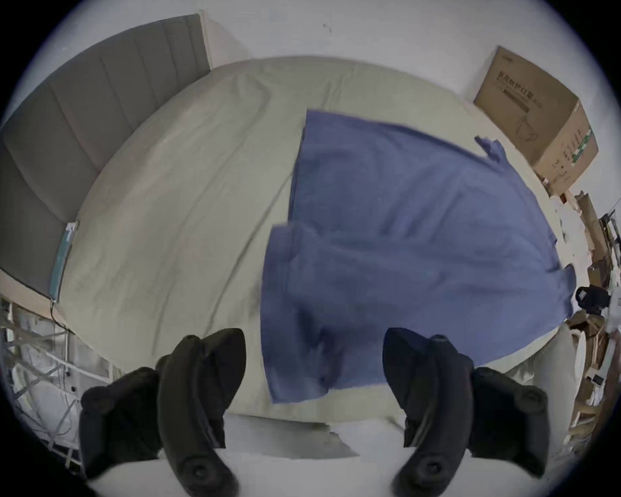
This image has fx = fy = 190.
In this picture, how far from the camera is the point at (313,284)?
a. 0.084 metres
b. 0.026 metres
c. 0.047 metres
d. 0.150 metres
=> d
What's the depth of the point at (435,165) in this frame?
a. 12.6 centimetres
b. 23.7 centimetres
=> b
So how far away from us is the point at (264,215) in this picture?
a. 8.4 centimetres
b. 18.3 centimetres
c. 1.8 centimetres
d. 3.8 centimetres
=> b
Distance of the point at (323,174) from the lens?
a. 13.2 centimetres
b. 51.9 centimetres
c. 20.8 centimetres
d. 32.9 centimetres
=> c
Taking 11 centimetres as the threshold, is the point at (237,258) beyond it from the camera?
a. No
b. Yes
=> b
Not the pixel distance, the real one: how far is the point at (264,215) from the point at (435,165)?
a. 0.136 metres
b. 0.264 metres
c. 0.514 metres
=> b
